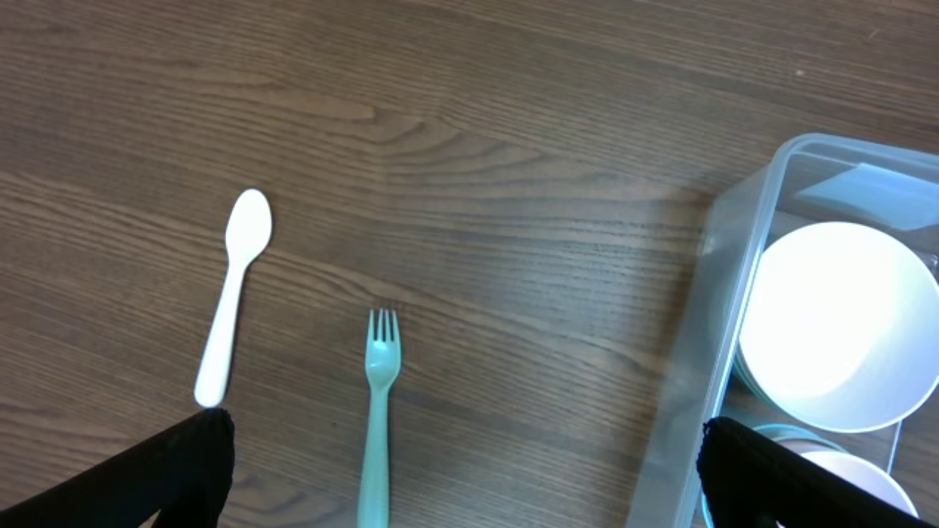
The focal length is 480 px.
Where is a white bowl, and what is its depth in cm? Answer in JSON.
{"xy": [839, 335], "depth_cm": 30.7}
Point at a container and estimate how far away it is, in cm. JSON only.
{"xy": [837, 178], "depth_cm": 27.4}
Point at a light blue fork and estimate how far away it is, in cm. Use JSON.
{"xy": [383, 343], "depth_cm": 33.9}
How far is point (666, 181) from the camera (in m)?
0.35
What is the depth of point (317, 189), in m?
0.36
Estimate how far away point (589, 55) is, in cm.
35.8
